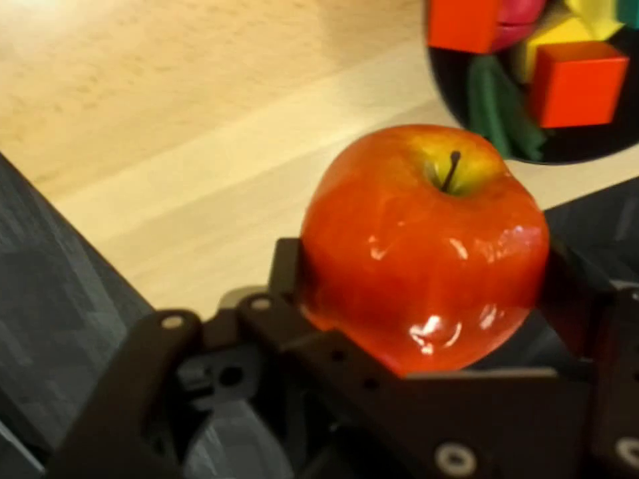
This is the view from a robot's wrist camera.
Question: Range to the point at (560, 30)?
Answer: 26.0 cm

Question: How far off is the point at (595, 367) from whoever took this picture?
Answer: 8.6 cm

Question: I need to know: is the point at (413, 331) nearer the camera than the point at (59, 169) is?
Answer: yes

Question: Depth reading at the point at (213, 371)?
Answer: 11.3 cm

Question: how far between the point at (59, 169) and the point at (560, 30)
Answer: 33.5 cm

